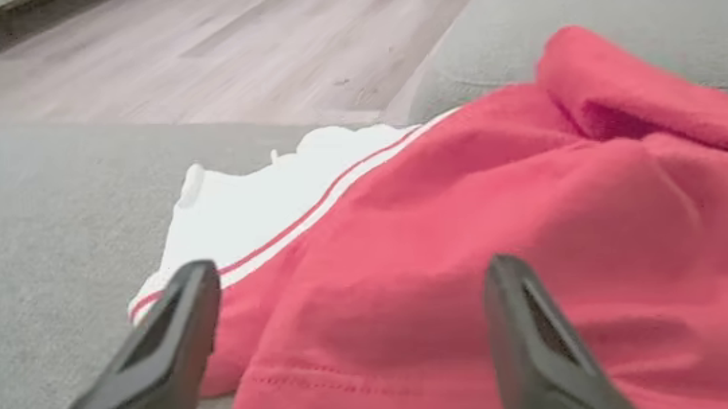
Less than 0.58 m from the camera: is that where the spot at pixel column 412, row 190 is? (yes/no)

yes

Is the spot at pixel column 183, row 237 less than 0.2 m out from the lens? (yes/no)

no

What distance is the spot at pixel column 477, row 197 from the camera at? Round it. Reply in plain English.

The spot at pixel column 477, row 197 sits 0.23 m from the camera.

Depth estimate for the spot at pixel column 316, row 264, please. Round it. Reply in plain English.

The camera is separated from the spot at pixel column 316, row 264 by 0.21 m.

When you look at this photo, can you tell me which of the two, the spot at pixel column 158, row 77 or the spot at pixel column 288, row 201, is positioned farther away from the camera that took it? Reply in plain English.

Between the spot at pixel column 158, row 77 and the spot at pixel column 288, row 201, the one lying at greater depth is the spot at pixel column 158, row 77.

